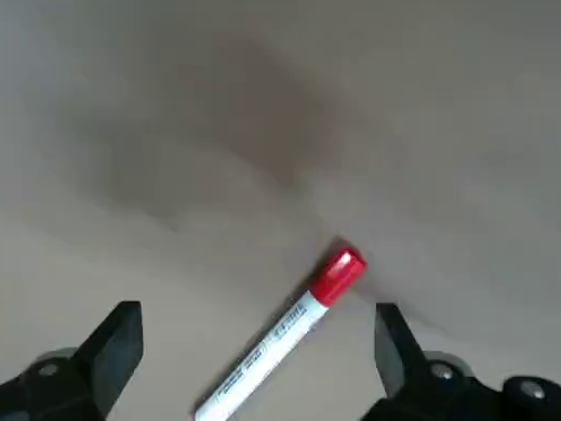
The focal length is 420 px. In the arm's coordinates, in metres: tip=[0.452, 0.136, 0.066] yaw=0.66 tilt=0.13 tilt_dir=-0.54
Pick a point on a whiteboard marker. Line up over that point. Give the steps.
Whiteboard marker: at (347, 265)
Where the gripper would land: (263, 239)
Gap right in the image: about 0.044 m
Gap up in the image: about -0.012 m
Image right, in the arm's axes = (cos(yaw), sin(yaw)) = (cos(0.66), sin(0.66)) = (0.790, 0.613)
Image up, in the arm's axes = (-sin(yaw), cos(yaw)) = (-0.613, 0.790)
Move = gap right * image right + gap up * image up = 0.044 * (0.790, 0.613) + (-0.012) * (-0.613, 0.790) = (0.042, 0.017) m
Goal = tip + move = (0.452, 0.136) + (0.042, 0.017) = (0.494, 0.153) m
Distance to move = sqrt(0.042^2 + 0.017^2) = 0.045 m
Lined up to begin with (within 0.02 m)? 0.045 >= 0.02, so no
